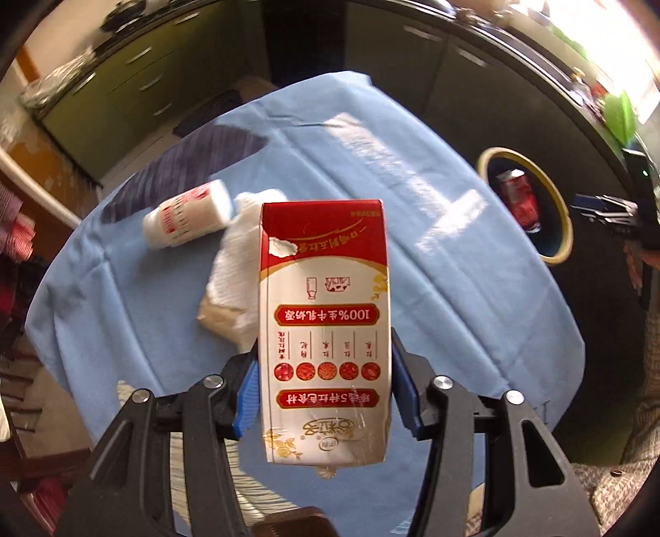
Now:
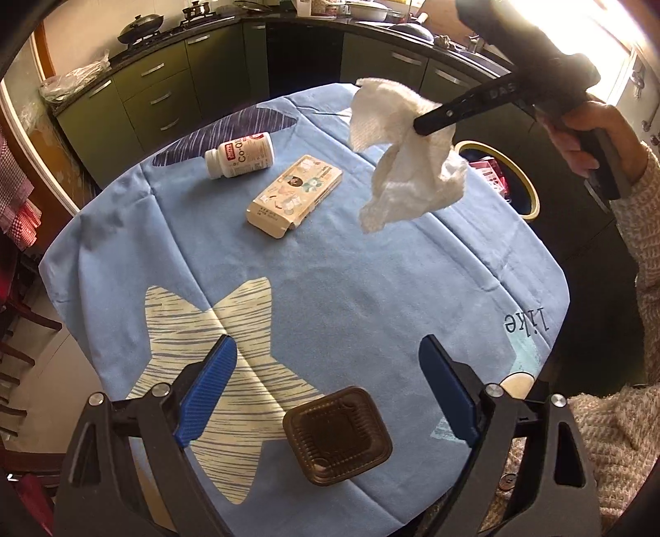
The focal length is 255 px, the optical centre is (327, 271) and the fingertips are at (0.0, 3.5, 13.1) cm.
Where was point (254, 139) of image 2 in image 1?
[196, 199]
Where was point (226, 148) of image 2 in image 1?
[163, 216]
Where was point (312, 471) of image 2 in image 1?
out of view
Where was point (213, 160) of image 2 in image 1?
[152, 230]
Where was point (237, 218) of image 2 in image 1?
[190, 310]
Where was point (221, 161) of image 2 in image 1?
[162, 231]
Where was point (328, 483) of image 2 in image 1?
out of view
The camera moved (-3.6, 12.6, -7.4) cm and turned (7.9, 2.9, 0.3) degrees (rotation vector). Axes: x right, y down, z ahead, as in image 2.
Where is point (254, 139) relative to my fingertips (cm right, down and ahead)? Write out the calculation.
In image 1: (196, 199)
Lens distortion: too large to triangulate
Depth by eye ~ 27.1 cm
Right of the camera ~ -8.8 cm
Down from the camera ~ -16.1 cm
Offset = (right, down, depth) - fingertips = (-8.8, -16.1, 27.1) - (0.0, 3.5, 13.1) = (-8.8, -19.6, 14.0) cm
Between the fingers? no
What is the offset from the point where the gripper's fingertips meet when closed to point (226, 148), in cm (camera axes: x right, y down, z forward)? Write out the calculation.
In image 1: (163, 216)
Lens distortion: too large to triangulate
Depth by eye ~ 26.4 cm
Right of the camera ~ -12.1 cm
Down from the camera ~ -14.9 cm
Offset = (right, down, depth) - fingertips = (-12.1, -14.9, 26.4) - (0.0, 3.5, 13.1) = (-12.1, -18.4, 13.3) cm
Between the fingers? no
